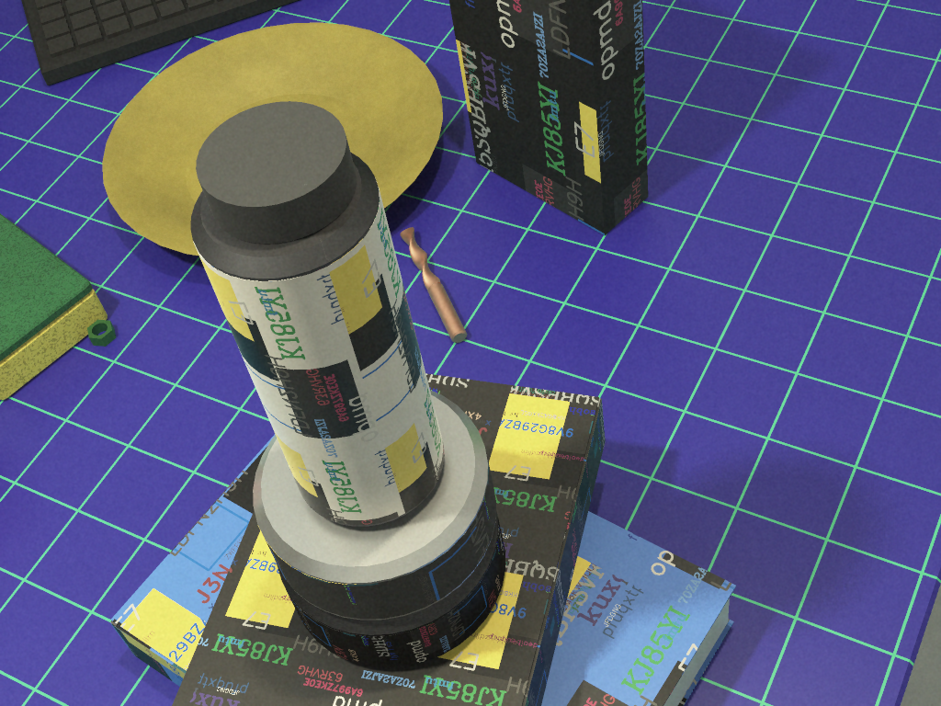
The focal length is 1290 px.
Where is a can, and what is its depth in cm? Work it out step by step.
Pixel: (333, 357)
Edges: (247, 369), (412, 325)
Span in pixels = sqrt((412 - 247)^2 + (369 - 325)^2) = 171 px
Actual span ≈ 5.1 cm
Distance = focal length * actual span / span in pixels = 1290 * 5.1 / 171 = 38.5 cm
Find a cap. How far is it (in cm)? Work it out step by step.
Pixel: (277, 172)
Edges: (205, 196), (349, 148)
Span in pixels = sqrt((349 - 205)^2 + (196 - 148)^2) = 152 px
Actual span ≈ 4.0 cm
Distance = focal length * actual span / span in pixels = 1290 * 4.0 / 152 = 33.9 cm
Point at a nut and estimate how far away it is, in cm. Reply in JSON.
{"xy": [100, 328], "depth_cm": 70.0}
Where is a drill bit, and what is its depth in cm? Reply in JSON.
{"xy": [435, 289], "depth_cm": 67.8}
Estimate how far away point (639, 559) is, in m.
0.536
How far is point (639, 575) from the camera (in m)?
0.531
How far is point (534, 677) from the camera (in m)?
0.479
